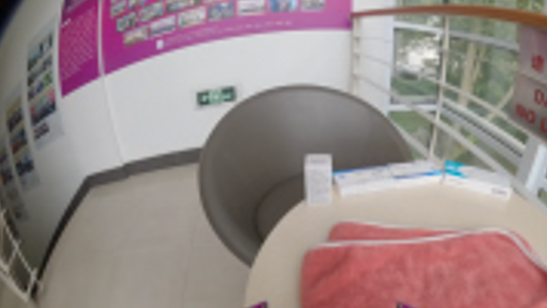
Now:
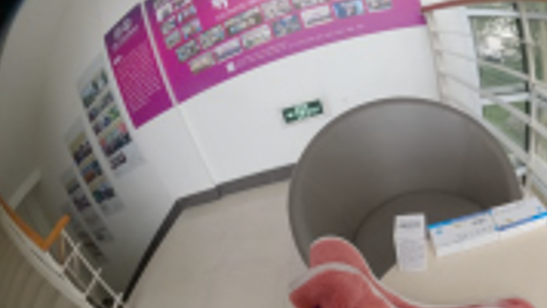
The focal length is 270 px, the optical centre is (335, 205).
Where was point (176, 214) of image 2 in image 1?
[84, 192]
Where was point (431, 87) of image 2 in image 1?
[343, 88]
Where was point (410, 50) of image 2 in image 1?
[329, 51]
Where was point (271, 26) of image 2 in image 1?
[208, 9]
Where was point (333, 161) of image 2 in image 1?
[244, 135]
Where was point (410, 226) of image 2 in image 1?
[319, 162]
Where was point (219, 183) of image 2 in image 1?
[127, 162]
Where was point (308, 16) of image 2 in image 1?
[244, 6]
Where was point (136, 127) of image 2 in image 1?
[63, 96]
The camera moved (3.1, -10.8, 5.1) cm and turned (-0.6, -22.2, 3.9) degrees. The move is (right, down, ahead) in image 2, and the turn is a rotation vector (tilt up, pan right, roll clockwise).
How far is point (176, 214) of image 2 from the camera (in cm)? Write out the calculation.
Same point in image 1: (84, 192)
Lens distortion: too large to triangulate
Depth by eye ≈ 266.2 cm
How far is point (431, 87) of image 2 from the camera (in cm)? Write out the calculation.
Same point in image 1: (343, 88)
Lens distortion: too large to triangulate
Depth by eye ≈ 195.3 cm
